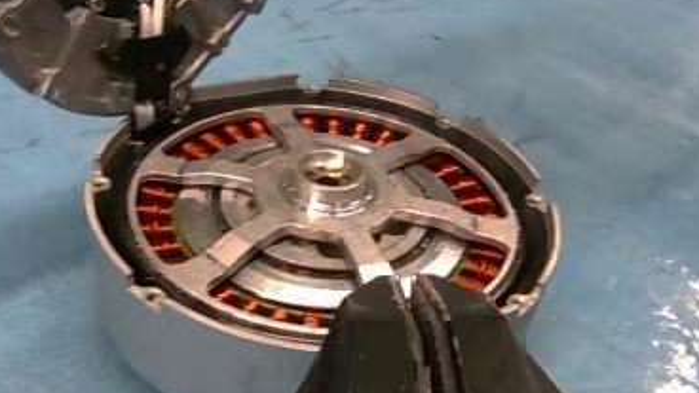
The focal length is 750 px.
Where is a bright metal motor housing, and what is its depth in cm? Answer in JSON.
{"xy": [240, 215], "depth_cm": 14.2}
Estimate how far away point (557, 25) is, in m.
0.341
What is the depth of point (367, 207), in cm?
14.2
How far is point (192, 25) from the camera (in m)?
0.174
